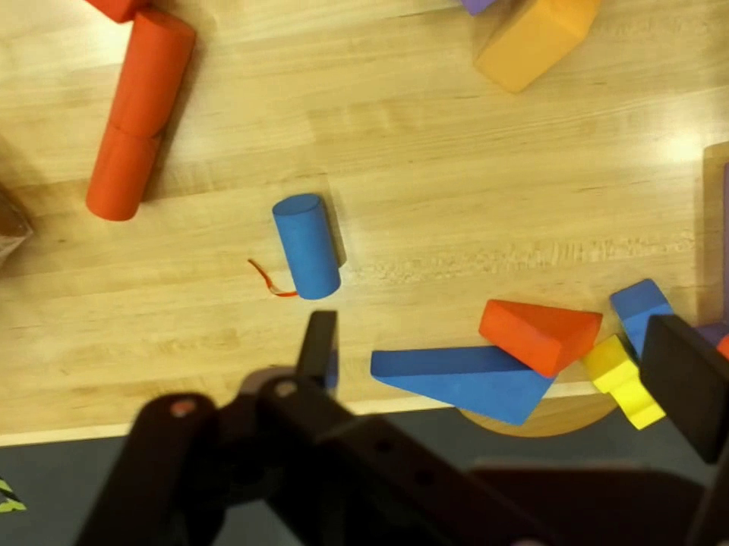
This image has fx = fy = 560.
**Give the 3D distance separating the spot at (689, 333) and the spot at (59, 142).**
Estimated: 45.6 centimetres.

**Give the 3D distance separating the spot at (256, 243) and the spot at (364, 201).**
Estimated: 10.1 centimetres.

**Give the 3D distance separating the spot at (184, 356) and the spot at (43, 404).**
Estimated: 18.0 centimetres.

